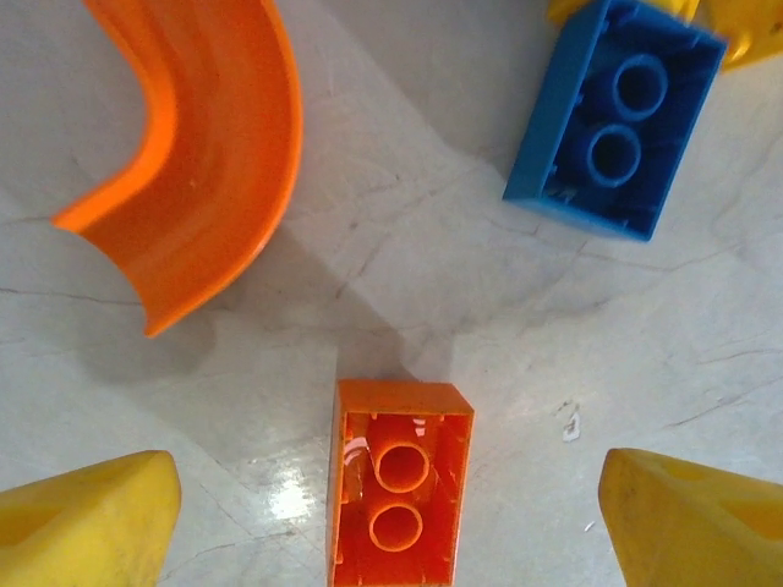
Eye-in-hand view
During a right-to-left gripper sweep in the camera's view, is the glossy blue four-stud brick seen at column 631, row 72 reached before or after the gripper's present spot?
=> before
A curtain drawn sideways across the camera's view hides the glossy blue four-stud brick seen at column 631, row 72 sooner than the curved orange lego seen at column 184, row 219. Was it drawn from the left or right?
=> right
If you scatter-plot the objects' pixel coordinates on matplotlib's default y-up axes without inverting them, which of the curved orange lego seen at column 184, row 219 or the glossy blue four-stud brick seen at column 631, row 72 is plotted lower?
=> the glossy blue four-stud brick
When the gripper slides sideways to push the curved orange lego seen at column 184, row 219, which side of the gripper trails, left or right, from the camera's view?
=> right
